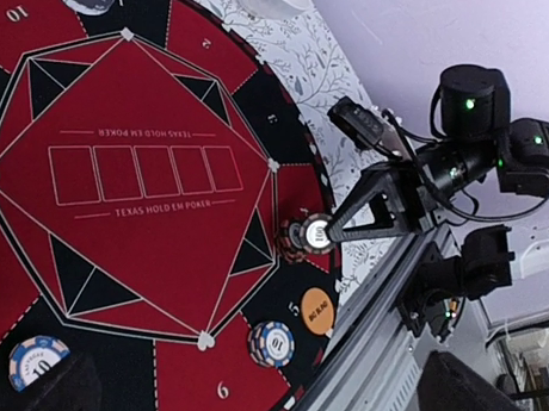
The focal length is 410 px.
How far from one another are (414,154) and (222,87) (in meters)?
0.213

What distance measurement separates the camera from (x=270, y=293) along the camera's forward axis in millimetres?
373

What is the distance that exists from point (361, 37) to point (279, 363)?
63.6cm

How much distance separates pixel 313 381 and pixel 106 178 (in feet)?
0.874

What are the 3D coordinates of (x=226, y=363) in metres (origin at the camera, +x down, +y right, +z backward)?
(0.129, -0.038, -0.312)

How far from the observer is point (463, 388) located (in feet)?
0.251

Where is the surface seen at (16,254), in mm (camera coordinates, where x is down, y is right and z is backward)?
(34, -165, -225)

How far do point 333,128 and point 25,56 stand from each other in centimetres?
41.4

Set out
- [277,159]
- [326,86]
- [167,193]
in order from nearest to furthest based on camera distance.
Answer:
[167,193], [277,159], [326,86]

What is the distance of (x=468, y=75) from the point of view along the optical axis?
13.65 inches

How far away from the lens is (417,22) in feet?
2.181

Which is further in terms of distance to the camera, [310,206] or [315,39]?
[315,39]

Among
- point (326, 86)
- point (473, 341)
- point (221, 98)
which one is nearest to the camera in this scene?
point (221, 98)

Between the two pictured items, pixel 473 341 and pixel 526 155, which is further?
pixel 473 341

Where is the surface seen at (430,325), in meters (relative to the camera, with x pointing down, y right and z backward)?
(0.184, 0.235, -0.570)

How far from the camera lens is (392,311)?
514mm

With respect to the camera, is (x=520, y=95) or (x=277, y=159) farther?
(x=520, y=95)

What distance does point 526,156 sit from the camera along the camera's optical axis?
0.347 meters

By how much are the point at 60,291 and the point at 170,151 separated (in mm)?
157

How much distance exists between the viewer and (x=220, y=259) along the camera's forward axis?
34.5 cm

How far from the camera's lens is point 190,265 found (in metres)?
0.321

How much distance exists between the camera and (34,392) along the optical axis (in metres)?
0.070

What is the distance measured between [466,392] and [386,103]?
746mm
